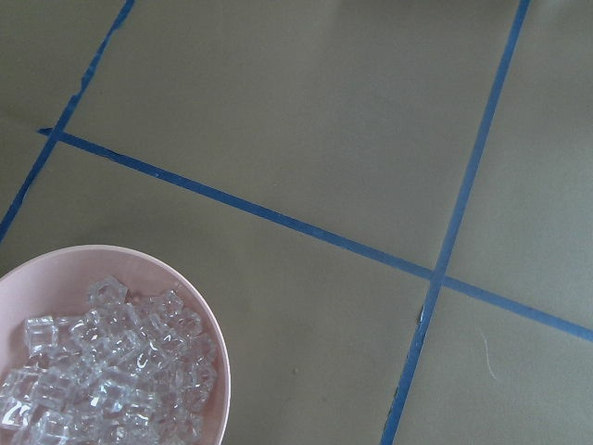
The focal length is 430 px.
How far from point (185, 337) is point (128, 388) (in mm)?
57

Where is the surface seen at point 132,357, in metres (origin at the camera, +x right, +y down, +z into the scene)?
(-0.131, 0.109, 0.341)

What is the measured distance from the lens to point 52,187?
41.8cm

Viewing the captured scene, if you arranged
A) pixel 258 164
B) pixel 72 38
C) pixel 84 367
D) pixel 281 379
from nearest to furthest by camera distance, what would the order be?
pixel 84 367
pixel 281 379
pixel 258 164
pixel 72 38

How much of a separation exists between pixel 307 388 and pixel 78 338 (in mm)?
196

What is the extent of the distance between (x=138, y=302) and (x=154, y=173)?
13.2cm

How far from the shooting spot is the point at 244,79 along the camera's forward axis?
447 mm

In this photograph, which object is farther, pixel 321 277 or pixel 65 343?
pixel 321 277

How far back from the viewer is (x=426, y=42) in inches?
18.09

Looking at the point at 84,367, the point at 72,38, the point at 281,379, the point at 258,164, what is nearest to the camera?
the point at 84,367

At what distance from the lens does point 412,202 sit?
16.50 inches

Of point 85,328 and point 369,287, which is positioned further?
point 369,287

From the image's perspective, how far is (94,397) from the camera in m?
0.33

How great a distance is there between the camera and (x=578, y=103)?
1.462ft

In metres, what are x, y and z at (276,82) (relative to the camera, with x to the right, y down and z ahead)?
(-0.022, -0.145, 0.447)

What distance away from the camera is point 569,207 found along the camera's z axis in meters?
0.42

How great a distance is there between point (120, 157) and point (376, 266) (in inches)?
10.74

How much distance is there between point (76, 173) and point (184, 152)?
108mm

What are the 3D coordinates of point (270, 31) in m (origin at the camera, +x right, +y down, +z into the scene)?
(-0.030, -0.203, 0.460)

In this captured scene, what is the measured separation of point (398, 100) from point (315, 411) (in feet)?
1.02

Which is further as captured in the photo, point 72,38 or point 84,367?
point 72,38

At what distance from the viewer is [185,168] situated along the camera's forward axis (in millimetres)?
424

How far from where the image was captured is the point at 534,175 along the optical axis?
16.81 inches
